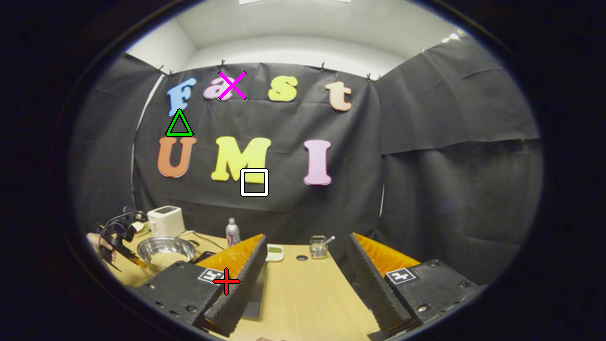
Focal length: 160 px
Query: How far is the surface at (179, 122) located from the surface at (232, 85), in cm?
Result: ~50.7 centimeters.
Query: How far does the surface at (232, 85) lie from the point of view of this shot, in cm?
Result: ~95.6 centimeters.
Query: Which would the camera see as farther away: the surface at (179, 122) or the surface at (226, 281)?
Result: The surface at (179, 122).
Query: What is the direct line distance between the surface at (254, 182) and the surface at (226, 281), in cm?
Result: ~90.0 centimeters.
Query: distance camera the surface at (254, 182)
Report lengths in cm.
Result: ~92.5 centimeters.
